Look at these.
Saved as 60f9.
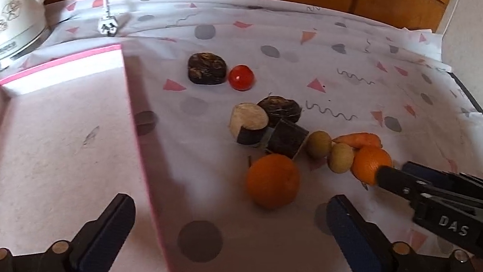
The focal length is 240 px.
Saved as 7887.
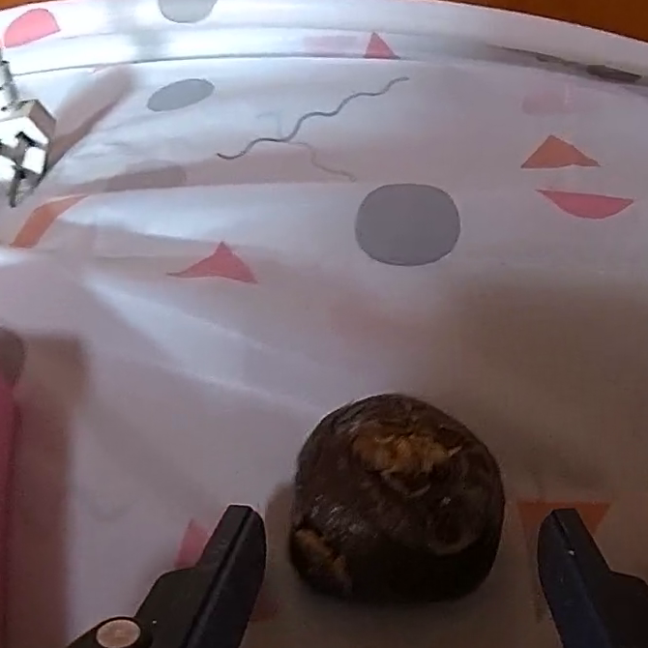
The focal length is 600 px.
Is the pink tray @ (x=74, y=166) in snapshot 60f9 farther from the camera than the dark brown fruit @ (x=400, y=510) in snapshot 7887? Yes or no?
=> yes
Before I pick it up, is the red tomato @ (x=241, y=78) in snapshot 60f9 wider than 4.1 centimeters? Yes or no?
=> no
